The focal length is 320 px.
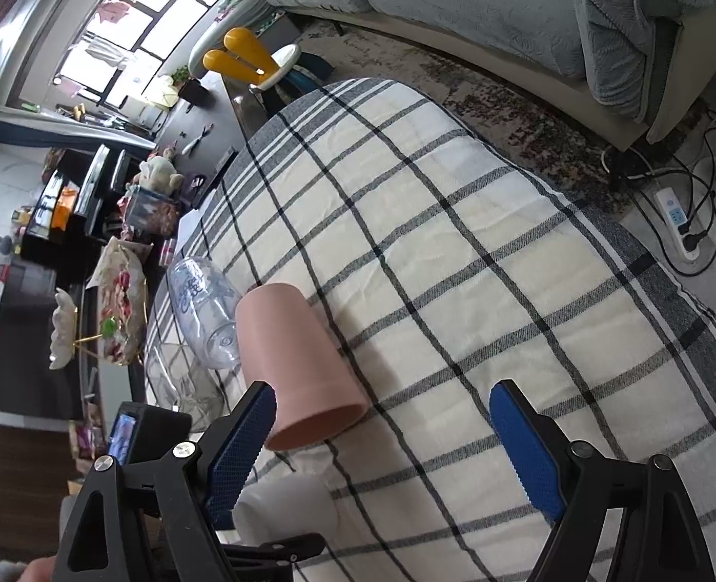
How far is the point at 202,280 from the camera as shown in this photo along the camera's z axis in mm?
274

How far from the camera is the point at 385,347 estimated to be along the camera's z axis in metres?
0.216

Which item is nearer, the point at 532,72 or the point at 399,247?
the point at 399,247

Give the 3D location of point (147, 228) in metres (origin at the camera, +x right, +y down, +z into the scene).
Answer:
(-0.541, -0.160, 0.666)

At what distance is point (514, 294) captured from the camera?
173 mm

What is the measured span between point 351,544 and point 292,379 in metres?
0.156

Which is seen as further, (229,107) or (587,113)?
(229,107)

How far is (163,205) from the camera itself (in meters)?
0.669

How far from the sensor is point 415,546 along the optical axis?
6.60 inches

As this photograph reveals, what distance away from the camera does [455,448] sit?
6.82 inches

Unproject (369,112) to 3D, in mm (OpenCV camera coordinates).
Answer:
(9, -173, 272)

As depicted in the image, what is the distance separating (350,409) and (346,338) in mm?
56

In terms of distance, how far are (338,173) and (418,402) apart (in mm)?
206

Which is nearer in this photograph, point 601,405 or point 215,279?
point 601,405

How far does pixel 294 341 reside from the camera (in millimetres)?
194

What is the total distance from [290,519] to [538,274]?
227 millimetres

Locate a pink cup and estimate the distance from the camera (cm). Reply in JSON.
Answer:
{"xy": [296, 363], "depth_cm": 18.2}

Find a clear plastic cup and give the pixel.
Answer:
(204, 307)

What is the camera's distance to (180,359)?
0.309m
